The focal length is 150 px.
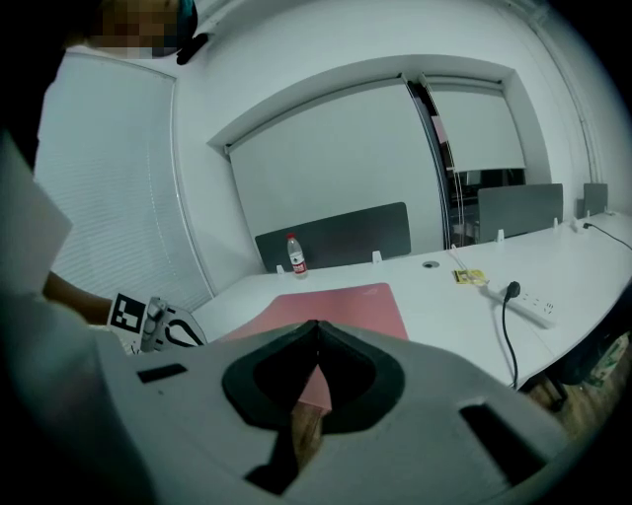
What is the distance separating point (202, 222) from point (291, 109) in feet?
3.016

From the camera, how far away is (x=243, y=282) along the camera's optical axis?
0.909 metres

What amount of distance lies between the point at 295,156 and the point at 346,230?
0.576m

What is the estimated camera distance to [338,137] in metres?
0.734

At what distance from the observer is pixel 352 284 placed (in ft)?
1.823

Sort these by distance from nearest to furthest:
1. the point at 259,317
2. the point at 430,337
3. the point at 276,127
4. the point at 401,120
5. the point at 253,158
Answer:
the point at 430,337, the point at 259,317, the point at 401,120, the point at 276,127, the point at 253,158

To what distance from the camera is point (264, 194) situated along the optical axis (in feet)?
3.197

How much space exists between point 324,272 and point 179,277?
802mm

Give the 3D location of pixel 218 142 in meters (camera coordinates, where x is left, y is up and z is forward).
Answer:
(0.749, 0.803, 0.879)

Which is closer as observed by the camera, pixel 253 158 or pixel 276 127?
pixel 276 127

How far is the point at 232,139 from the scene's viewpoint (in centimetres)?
90.6

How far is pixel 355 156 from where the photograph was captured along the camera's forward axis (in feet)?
2.426

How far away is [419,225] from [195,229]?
131.1 cm

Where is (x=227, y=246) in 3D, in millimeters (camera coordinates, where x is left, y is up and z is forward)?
(621, 6, 950)

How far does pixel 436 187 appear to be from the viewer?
65.2cm

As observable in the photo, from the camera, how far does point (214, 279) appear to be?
822 mm

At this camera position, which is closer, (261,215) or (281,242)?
(281,242)

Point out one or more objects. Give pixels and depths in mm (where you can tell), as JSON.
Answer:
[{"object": "water bottle", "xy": [294, 255]}, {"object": "divider panel", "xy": [346, 236], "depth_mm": 691}]
